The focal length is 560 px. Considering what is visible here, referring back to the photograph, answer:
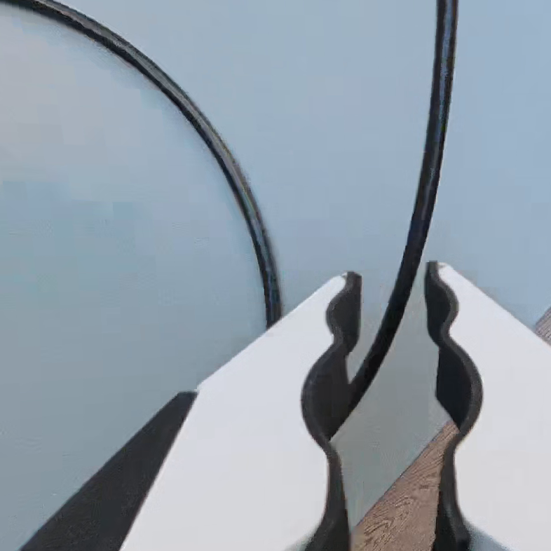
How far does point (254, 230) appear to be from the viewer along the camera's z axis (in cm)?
21.3

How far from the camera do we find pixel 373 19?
207mm

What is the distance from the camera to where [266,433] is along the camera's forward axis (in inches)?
3.43

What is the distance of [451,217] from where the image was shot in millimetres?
203

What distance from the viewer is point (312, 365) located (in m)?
0.100

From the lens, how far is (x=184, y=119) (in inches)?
8.78

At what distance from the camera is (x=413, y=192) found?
0.674 feet
